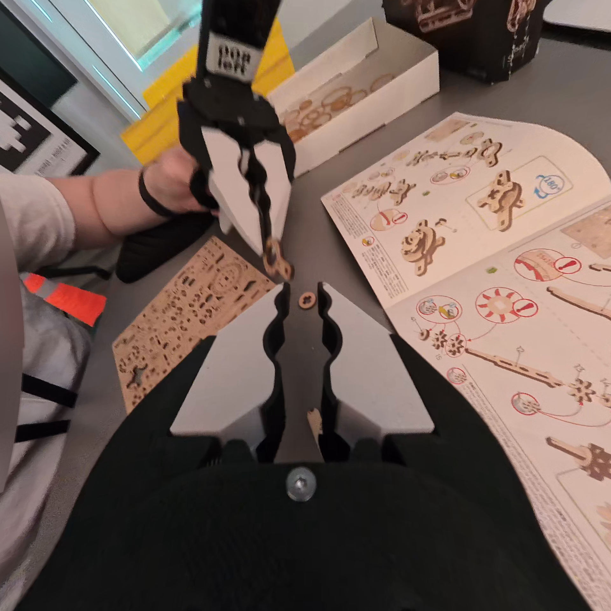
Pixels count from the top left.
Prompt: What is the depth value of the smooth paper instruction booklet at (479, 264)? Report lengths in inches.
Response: 6.3 inches

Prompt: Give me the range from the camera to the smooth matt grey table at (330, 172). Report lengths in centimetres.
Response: 27.8 centimetres

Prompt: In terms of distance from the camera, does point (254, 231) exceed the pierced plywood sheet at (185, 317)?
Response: no

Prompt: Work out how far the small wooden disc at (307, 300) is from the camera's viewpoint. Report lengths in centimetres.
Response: 21.2 centimetres

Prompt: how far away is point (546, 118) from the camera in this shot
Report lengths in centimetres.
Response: 18.7 centimetres

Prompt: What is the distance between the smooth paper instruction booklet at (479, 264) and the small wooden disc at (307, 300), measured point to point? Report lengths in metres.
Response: 0.121 metres

